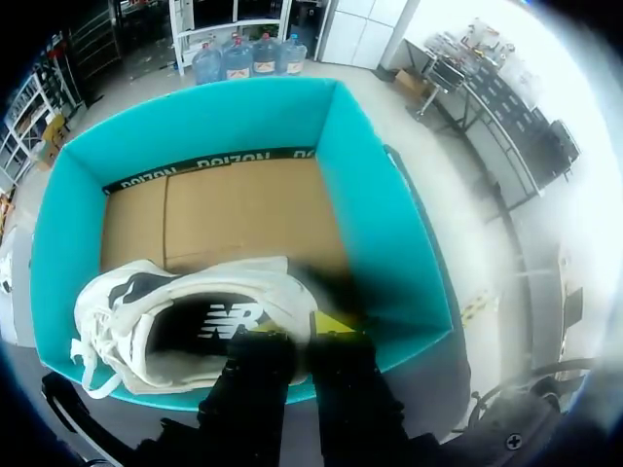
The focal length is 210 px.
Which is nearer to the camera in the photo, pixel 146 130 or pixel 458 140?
pixel 146 130

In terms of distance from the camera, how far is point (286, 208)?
11.35 inches

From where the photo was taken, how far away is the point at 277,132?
0.26m

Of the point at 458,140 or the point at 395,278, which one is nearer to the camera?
the point at 395,278

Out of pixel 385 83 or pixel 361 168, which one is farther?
pixel 385 83

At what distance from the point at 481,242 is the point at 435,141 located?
1.14 meters

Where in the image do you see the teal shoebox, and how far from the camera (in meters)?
(375,215), 0.199 meters

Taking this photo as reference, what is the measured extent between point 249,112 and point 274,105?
0.03 m

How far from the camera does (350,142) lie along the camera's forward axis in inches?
8.35

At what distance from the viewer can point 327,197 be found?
0.30 metres

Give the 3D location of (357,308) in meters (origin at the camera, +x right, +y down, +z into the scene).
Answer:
(0.069, 0.096, 0.253)

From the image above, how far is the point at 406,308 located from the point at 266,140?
274 mm

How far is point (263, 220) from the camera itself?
277 mm

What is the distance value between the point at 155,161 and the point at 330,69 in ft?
8.28

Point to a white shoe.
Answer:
(180, 326)

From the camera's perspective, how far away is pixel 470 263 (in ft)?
4.16

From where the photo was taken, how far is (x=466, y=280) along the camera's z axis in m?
1.21

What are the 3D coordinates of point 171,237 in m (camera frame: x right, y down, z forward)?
(-0.189, 0.003, 0.249)

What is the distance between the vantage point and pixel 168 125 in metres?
0.19
